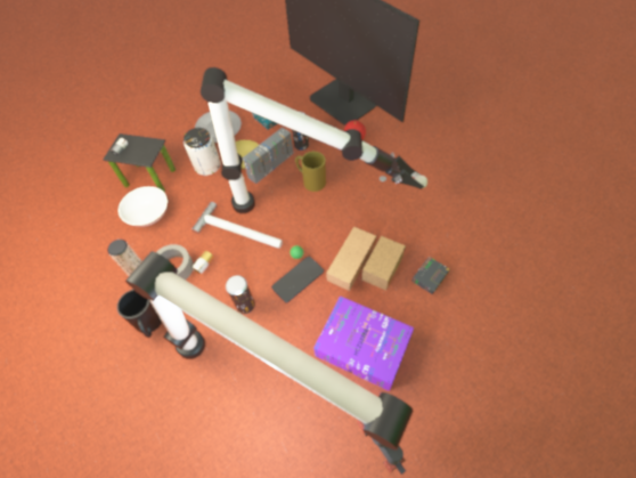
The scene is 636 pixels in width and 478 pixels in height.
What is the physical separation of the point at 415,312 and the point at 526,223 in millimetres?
466

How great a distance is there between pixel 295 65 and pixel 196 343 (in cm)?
118.2

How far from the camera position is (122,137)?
1394 mm

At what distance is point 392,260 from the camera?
1200 millimetres

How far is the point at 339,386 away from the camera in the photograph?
645 millimetres

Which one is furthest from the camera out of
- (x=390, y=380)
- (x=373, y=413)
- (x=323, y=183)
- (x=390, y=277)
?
(x=323, y=183)

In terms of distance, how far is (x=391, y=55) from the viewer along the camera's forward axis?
4.229 feet

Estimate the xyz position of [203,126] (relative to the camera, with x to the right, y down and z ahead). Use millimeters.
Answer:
(-414, -409, 1589)

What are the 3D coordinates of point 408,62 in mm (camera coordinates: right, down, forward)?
(263, -512, 1253)

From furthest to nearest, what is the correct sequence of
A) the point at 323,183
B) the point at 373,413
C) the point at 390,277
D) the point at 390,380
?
the point at 323,183, the point at 390,277, the point at 390,380, the point at 373,413

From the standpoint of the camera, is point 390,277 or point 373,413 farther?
point 390,277

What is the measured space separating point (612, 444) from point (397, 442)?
2.288 ft

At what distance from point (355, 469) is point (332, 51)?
1.269m

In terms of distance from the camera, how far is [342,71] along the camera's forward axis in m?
1.518

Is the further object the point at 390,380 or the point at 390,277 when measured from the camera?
the point at 390,277

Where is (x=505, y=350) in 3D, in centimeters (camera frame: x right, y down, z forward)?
(48.3, 28.7, 111.4)

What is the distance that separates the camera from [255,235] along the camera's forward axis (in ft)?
4.292

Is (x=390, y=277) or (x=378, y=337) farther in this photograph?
(x=390, y=277)

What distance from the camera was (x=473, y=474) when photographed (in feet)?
3.190

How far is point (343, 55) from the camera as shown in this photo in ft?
4.790

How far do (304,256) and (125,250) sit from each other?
48.6cm

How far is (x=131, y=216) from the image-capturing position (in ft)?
4.534

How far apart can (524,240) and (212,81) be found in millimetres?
973
